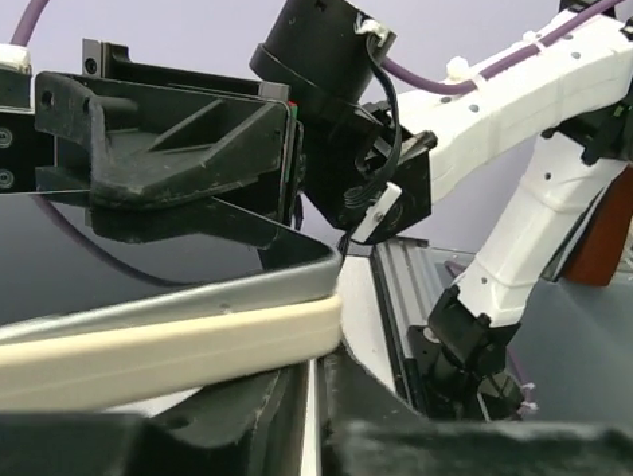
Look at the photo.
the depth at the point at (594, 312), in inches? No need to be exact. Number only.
33
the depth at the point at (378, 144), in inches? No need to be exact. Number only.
12
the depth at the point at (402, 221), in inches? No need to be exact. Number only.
13
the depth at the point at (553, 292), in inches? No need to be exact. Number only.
34
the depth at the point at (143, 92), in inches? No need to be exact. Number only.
8
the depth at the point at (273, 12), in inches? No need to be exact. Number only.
27
